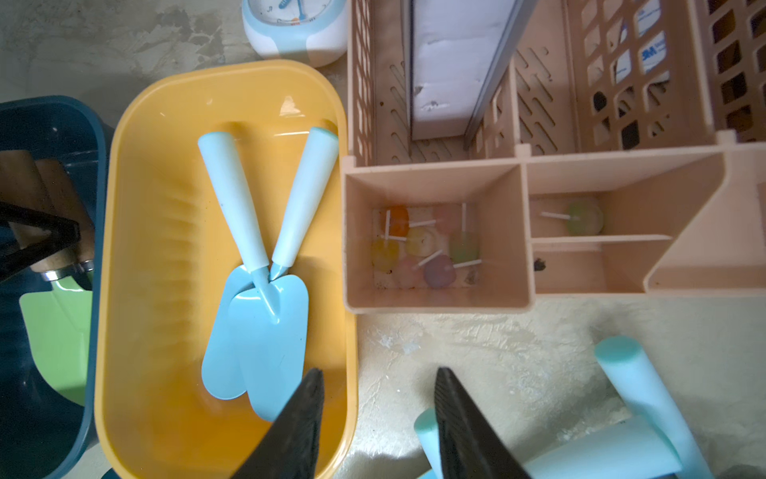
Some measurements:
If the pale blue handle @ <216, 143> is the target, which direction of camera turn would correct the aim, left or right?
1. right 2. left
=> 2.
Would shoving the pale blue handle leftward bring it closer to the middle of the picture?
1. yes 2. no
=> 2.
Counting pixel columns from the left edge, does the blue shovel come before the middle column?
1. no 2. yes
=> 2.
With the camera held level facing north, which way from centre lies the yellow box @ <168, 431>, east or west?
1. west 2. east
=> 1.
